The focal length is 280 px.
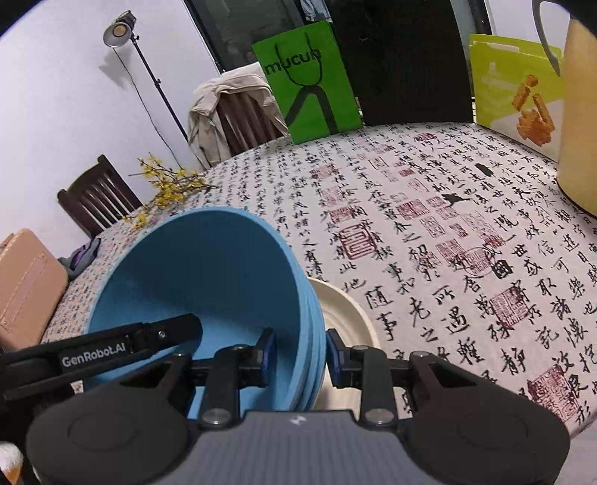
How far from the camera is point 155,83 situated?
131.4 cm

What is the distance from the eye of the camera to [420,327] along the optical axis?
0.726 feet

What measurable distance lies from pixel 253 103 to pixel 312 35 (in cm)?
82.5

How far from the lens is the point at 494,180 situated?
31.0cm

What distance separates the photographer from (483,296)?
0.214 meters

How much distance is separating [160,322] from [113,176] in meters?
1.391

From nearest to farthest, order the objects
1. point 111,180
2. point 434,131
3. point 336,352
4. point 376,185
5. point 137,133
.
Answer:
1. point 336,352
2. point 376,185
3. point 434,131
4. point 111,180
5. point 137,133

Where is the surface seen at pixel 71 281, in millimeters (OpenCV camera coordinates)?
(-700, 38, 634)

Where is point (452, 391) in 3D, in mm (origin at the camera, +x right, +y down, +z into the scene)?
(40, 32, 60)

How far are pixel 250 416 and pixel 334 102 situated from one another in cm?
64.1

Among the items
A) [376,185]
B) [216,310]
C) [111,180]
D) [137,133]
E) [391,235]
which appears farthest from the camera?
[137,133]

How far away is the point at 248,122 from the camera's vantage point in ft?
4.001

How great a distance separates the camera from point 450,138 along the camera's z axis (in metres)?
0.425

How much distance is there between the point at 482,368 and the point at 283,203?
368 millimetres

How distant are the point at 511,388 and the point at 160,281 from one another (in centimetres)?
26.7

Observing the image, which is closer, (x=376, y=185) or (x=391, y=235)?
(x=391, y=235)

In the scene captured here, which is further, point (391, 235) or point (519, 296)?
point (391, 235)

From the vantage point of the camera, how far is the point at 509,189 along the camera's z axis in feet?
0.944

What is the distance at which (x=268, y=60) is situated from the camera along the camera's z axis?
18.88 inches

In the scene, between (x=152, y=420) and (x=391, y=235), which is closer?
(x=152, y=420)

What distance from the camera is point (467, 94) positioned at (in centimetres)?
40.6

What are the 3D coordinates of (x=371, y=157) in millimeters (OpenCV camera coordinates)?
(128, -201, 459)

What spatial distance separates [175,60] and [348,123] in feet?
5.250
